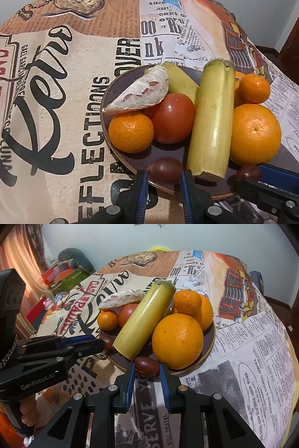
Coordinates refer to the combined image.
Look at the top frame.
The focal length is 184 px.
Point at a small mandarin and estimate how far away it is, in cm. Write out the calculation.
Location: (131, 131)
Opposite edges: (108, 133), (154, 133)
Size in pixels = 154 − 108 = 46 px
Actual size ≈ 3.6 cm
Depth = focal length × actual size ÷ size in pixels = 184 × 3.6 ÷ 46 = 14.4 cm
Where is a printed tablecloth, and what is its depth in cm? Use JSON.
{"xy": [47, 115], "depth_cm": 17.7}
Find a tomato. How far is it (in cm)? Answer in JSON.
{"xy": [173, 118], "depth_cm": 15.5}
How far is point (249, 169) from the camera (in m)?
0.143
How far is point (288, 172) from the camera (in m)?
0.130
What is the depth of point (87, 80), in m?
0.228
